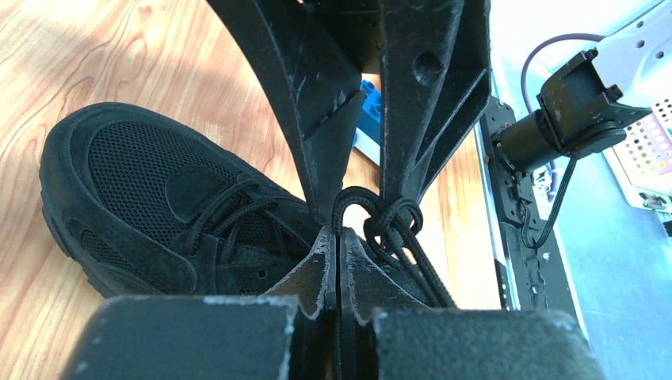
Query: Does the spot at pixel (53, 308) appear deeper in the image than the spot at pixel (123, 242)? True or false?
Result: True.
Query: Camera-to-spot at pixel (460, 301) range, in cm? No need to be exact.
Result: 31
Query: Say whether the spot at pixel (93, 246) is located less than 20 centimetres from the camera that shot this. True or false?
Result: True.
Query: Give me the range from the camera to the spot at pixel (597, 51). Report lengths in cm. No need to be exact.
Result: 32
Query: What's the z-distance of the spot at pixel (253, 137) from the camera, in cm? No need to be exact.
Result: 27
